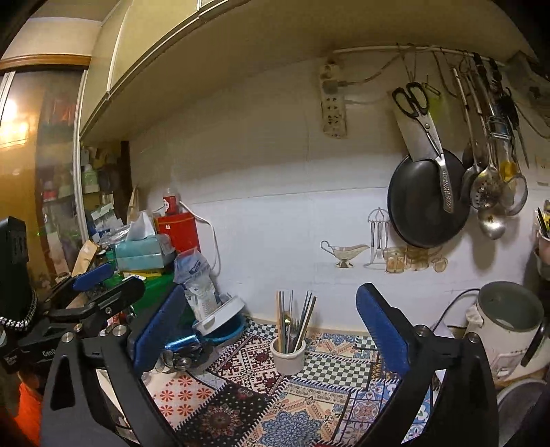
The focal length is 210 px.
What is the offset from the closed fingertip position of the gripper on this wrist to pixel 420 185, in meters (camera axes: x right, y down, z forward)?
(0.317, -0.124, 0.229)

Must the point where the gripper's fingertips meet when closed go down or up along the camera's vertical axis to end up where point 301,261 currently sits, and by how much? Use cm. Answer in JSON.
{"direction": "down", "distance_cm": 6.3}

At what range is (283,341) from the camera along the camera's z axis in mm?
516

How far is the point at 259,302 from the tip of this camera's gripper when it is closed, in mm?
626

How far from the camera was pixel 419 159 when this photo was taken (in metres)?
0.347

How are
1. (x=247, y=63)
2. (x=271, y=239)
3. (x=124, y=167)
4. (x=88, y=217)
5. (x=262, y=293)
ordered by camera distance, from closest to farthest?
(x=247, y=63) → (x=271, y=239) → (x=262, y=293) → (x=88, y=217) → (x=124, y=167)

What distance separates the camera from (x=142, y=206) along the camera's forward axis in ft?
2.991

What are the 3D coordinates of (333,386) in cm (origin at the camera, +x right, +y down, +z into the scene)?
(16.2, 40.4, 40.7)

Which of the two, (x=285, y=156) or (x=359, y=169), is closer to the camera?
(x=359, y=169)

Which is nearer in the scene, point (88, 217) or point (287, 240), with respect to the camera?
point (287, 240)

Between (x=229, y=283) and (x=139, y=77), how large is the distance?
0.737 m

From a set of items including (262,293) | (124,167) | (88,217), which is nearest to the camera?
(262,293)

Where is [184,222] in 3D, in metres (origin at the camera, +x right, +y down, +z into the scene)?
(-0.305, -0.018, 0.716)

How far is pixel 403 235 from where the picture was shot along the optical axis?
0.426m

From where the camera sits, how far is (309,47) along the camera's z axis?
0.377 meters

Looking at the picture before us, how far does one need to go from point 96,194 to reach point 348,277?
115.8 cm

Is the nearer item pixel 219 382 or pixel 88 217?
pixel 219 382

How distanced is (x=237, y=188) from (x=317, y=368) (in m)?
0.586

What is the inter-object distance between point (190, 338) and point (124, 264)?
337 mm

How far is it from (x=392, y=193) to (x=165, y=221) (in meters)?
0.714

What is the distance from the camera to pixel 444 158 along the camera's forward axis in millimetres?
304

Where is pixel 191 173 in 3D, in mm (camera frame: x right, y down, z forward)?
(-284, -197, 719)

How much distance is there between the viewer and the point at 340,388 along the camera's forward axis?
39.8 centimetres

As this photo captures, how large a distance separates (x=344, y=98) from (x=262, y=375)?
2.526 feet

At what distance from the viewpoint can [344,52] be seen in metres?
0.368

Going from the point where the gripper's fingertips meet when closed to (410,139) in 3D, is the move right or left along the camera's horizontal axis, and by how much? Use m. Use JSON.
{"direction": "right", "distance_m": 0.298}

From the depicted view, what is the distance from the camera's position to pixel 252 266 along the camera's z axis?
0.690 meters
